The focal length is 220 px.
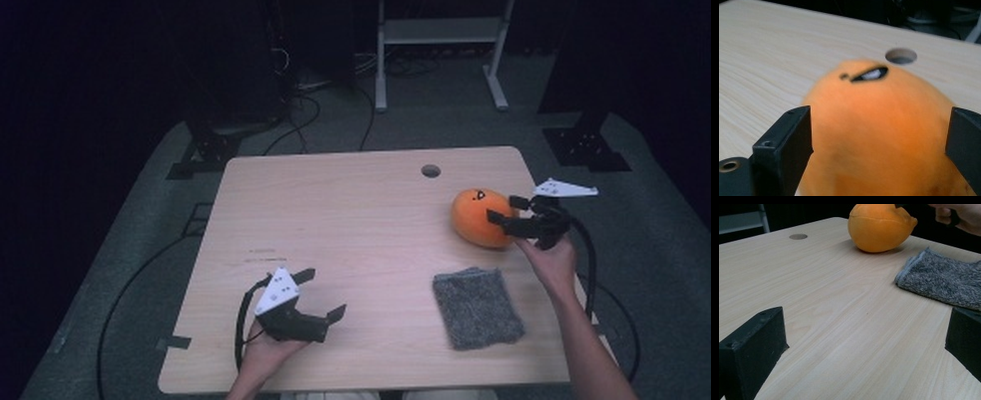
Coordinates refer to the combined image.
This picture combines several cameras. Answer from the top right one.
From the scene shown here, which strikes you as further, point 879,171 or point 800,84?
point 800,84

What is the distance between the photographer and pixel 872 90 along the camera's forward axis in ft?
0.33

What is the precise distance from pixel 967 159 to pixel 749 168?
0.08 m

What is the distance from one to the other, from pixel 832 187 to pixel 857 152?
0.063ft

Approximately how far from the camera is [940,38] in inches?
14.55

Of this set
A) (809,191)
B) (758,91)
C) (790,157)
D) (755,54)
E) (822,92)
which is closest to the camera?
(790,157)

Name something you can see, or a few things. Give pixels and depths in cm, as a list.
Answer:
- plush toy [881, 119]: 9.2 cm

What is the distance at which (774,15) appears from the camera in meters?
0.52

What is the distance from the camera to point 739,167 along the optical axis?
6.3 cm

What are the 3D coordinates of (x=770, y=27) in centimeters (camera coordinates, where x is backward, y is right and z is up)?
(-47.4, -17.0, 15.1)

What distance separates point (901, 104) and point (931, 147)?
0.02 meters

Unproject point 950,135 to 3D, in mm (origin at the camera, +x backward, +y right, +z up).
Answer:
(-92, 44, -17)

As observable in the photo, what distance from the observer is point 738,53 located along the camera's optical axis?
1.314ft

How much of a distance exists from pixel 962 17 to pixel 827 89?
2.13 meters

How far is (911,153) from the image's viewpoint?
88 mm

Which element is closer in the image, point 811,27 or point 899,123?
point 899,123

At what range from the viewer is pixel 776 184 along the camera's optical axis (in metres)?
0.07

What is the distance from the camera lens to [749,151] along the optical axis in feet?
0.77
